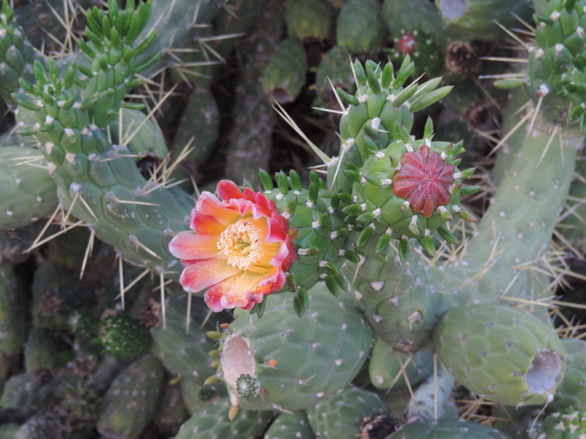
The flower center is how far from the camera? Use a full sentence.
The flower center appears at a camera distance of 41.3 centimetres.
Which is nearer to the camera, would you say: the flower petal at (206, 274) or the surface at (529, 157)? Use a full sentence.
Comparing how far the flower petal at (206, 274) and the surface at (529, 157) are from the camera, the nearer is the flower petal at (206, 274).
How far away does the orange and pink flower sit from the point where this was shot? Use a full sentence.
In this image, the depth of the orange and pink flower is roughly 41.3 centimetres.
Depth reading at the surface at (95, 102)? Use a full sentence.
Seen from the camera, the surface at (95, 102) lies at a depth of 53.3 centimetres.
